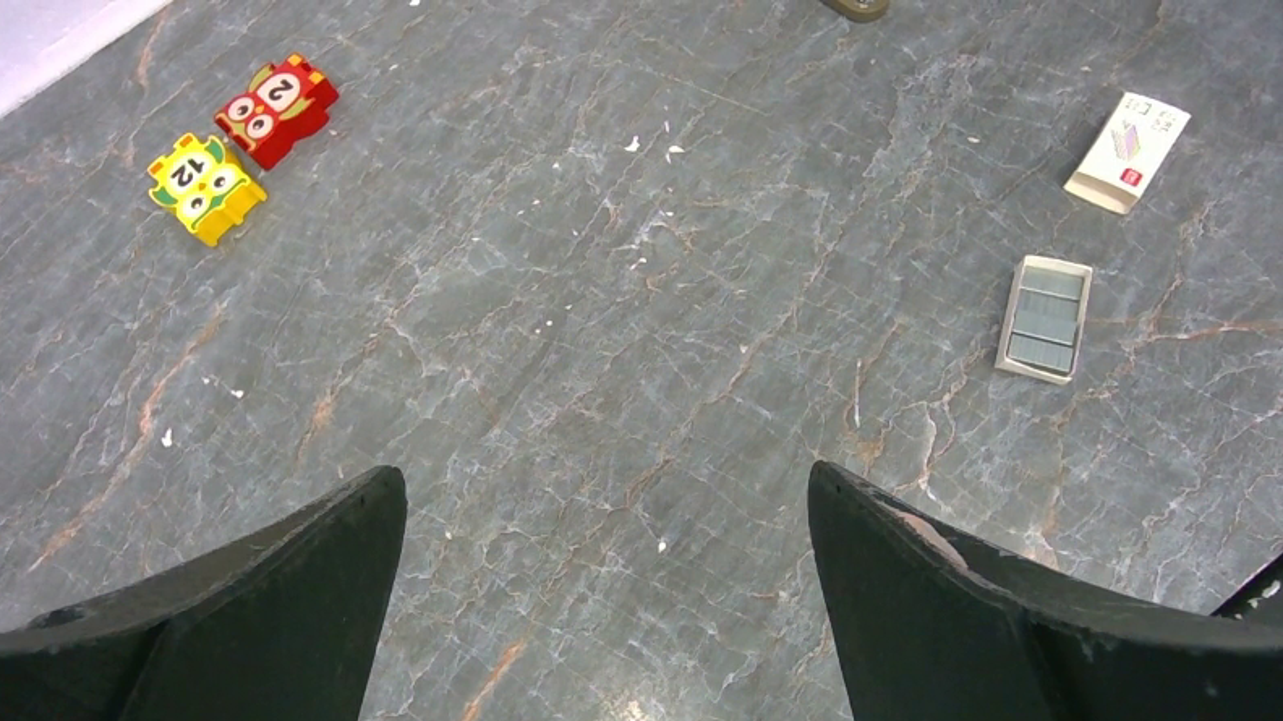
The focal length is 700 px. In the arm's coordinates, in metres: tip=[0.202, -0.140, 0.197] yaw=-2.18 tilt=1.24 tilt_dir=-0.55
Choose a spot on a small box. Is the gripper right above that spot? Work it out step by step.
Small box: at (1142, 130)
Where the gripper would land: (686, 570)
Error right in the picture ~ 0.233 m
Error up in the picture ~ 0.198 m
Picture right, in the arm's axes = (cos(yaw), sin(yaw)) = (cos(-2.18), sin(-2.18)) = (-0.572, -0.820)
Picture up, in the arm's axes = (-sin(yaw), cos(yaw)) = (0.820, -0.572)
Move = error right * picture right + error up * picture up = 0.233 * (-0.572, -0.820) + 0.198 * (0.820, -0.572) = (0.029, -0.304) m
Target = tip + move = (0.202, -0.140) + (0.029, -0.304) = (0.231, -0.444) m
Distance to move = sqrt(0.029**2 + (-0.304)**2) = 0.305 m
Lined up (within 0.02 m)? 0.305 >= 0.02, so no
